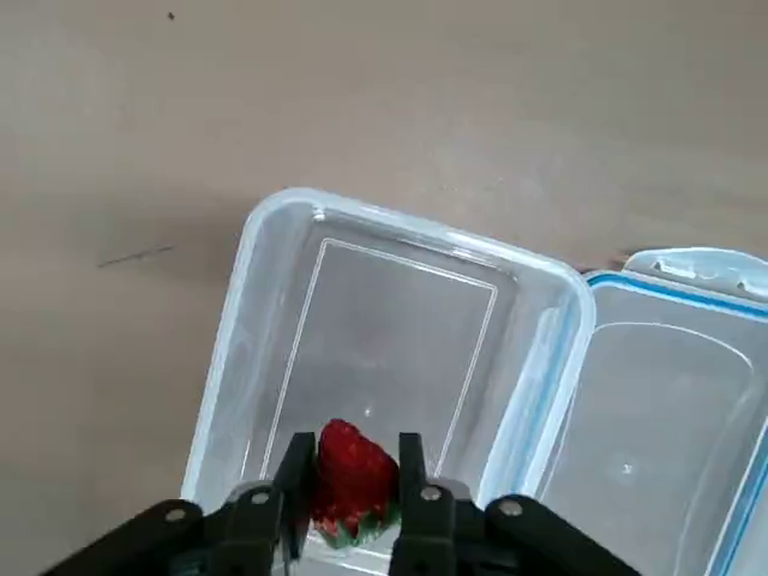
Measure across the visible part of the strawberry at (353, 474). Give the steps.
True size ≈ 3.6 cm
Endpoints: (352, 423), (355, 545)
Size in the image = sqrt((355 - 352)^2 + (545 - 423)^2) = 122 px
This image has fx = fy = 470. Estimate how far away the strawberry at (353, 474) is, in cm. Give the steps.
Distance from the camera = focal length * true size / size in the image = 470 * 3.6 / 122 = 13.9 cm
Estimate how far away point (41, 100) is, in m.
0.216
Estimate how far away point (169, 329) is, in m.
0.234
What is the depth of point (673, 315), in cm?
22.5
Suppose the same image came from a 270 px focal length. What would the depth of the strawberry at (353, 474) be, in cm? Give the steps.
Distance from the camera = focal length * true size / size in the image = 270 * 3.6 / 122 = 8.0 cm
